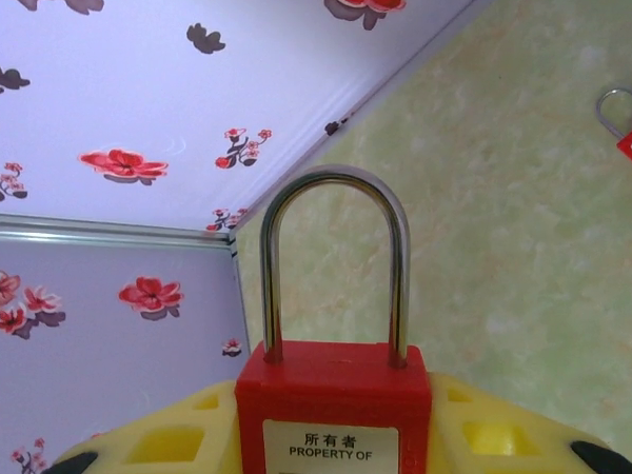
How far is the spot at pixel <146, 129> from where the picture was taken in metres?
Approx. 0.556m
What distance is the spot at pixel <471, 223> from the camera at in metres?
Approx. 0.417m
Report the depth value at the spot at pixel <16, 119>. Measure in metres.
Approx. 0.500m
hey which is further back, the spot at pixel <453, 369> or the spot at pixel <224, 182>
The spot at pixel <224, 182>
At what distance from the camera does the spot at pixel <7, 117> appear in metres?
Approx. 0.494m
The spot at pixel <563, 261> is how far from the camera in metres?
Approx. 0.344m
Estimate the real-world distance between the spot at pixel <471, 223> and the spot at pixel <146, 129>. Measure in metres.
Approx. 0.431m
